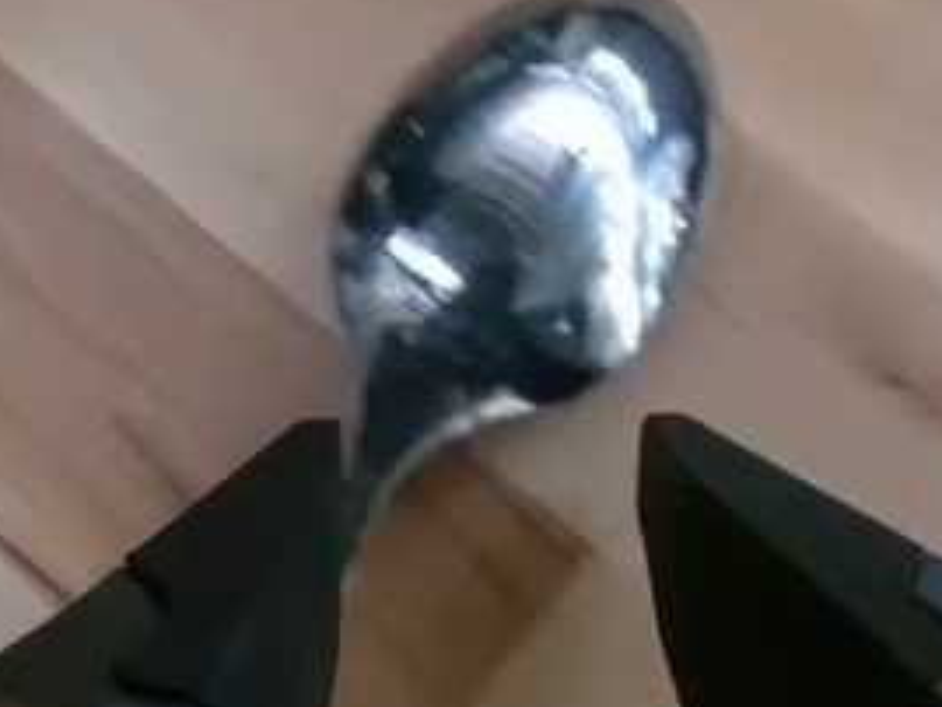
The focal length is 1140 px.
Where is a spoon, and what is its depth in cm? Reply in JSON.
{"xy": [520, 211], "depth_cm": 11.6}
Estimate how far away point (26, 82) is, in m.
0.136
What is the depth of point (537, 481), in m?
0.121
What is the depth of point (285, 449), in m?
0.095
